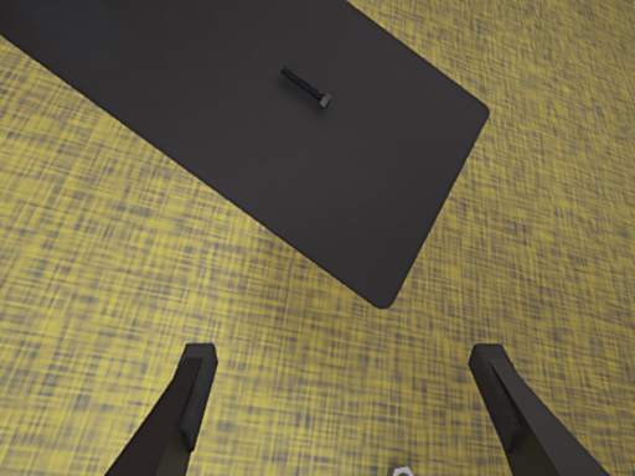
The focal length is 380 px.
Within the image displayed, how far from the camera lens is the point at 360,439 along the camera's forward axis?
0.197 metres

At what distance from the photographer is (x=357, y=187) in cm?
25.7

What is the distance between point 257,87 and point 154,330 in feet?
0.565

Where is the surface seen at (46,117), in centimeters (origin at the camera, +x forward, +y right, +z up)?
(21.1, -15.0, 6.7)

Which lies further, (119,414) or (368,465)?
(368,465)

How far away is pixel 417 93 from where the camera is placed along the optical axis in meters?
0.313

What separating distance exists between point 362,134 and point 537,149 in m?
0.171

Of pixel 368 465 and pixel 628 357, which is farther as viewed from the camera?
pixel 628 357

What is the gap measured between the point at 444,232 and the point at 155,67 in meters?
0.220

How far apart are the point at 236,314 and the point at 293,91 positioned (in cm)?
16.3

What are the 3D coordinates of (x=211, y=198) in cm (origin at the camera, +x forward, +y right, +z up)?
(22.3, -6.2, 2.3)

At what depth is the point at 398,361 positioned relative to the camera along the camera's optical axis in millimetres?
219

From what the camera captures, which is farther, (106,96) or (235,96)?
(235,96)

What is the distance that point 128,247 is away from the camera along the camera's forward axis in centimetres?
19.8

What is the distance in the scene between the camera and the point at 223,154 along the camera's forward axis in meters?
0.235

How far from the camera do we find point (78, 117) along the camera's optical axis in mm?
217

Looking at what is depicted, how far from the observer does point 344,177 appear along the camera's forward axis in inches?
10.10

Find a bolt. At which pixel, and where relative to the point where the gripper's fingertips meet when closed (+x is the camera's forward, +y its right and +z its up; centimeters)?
(306,87), offset (13.8, -1.6, 14.6)
